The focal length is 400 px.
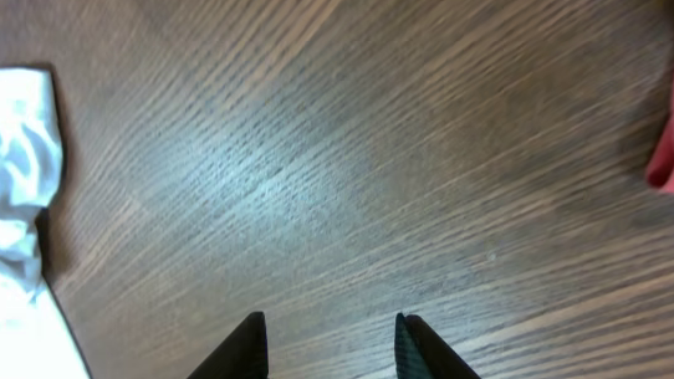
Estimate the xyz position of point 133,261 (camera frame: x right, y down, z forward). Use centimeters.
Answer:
(-11.0, 3.9, 21.9)

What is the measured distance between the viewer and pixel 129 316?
0.792 ft

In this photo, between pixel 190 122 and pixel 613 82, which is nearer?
pixel 613 82

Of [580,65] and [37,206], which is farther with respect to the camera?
[37,206]

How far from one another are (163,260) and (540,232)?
0.575 feet

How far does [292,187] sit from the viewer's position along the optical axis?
0.157 m

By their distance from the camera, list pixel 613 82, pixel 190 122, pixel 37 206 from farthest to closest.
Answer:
pixel 37 206 > pixel 190 122 > pixel 613 82

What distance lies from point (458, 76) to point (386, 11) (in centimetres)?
2.9

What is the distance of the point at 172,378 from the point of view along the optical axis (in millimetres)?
247

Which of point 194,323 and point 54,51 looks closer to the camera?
point 54,51

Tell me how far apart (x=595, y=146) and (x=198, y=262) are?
171mm

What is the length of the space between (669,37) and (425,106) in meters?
0.061

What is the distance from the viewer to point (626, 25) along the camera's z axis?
97 mm

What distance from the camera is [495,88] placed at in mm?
115

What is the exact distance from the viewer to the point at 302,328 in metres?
0.185

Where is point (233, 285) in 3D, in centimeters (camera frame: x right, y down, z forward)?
(-4.9, 4.6, 19.3)

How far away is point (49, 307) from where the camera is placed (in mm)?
280

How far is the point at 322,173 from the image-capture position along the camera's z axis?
149 mm

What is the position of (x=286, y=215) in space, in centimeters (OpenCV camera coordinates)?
(-2.0, 1.1, 16.4)

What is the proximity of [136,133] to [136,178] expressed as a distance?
0.077 feet

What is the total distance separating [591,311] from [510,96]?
74mm

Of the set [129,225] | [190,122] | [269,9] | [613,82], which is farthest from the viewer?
[129,225]

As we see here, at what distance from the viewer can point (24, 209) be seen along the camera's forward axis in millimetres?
231
